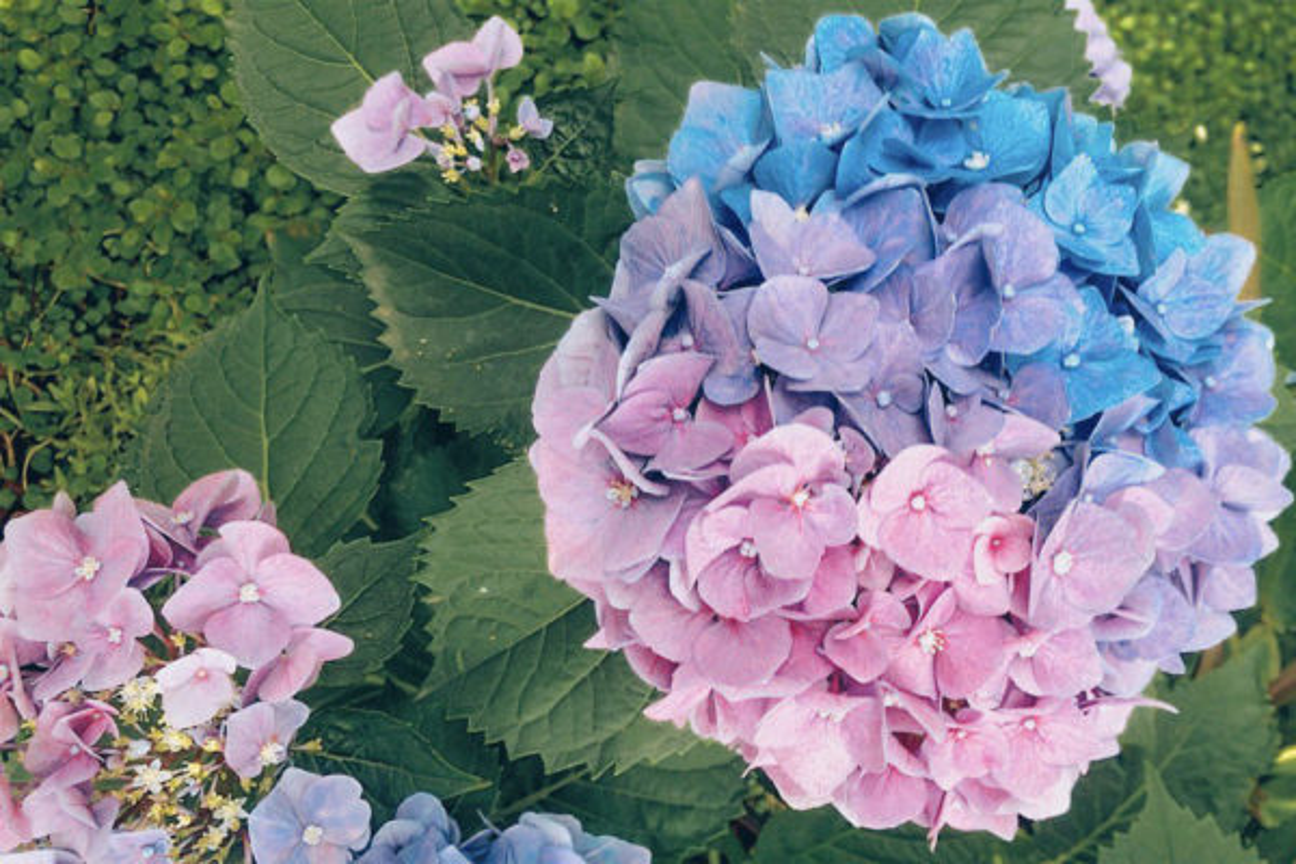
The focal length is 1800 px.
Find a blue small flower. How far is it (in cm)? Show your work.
Pixel: (1096, 361)
Edge pixels: (1081, 290), (1109, 407)
Size in the image = √((1109 - 1081)² + (407 - 290)²) = 120 px
Physical size ≈ 2.6 cm
Distance = focal length × physical size / size in the image = 1800 × 2.6 / 120 = 39.0 cm
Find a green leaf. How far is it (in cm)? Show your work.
Pixel: (528, 640)
Edge pixels: (450, 513), (605, 770)
Size in the image = √((605 - 450)² + (770 - 513)²) = 300 px
Physical size ≈ 8.0 cm
Distance = focal length × physical size / size in the image = 1800 × 8.0 / 300 = 48.0 cm
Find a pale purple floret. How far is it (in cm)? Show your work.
Pixel: (251, 595)
Edge pixels: (163, 608), (329, 582)
Size in the image = √((329 - 163)² + (608 - 582)²) = 168 px
Physical size ≈ 4.0 cm
Distance = focal length × physical size / size in the image = 1800 × 4.0 / 168 = 42.9 cm
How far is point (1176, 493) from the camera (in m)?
0.396
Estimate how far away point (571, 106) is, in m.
0.543
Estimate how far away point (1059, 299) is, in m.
0.393
